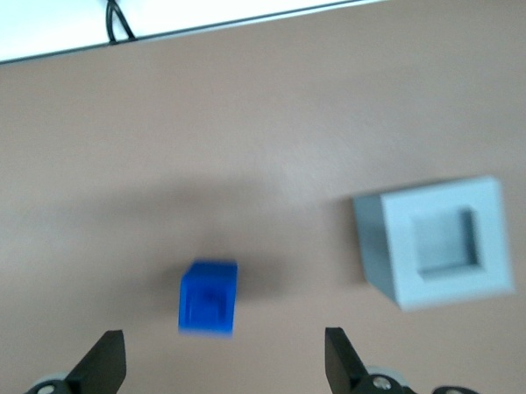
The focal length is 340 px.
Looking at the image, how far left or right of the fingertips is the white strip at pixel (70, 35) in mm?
171 left
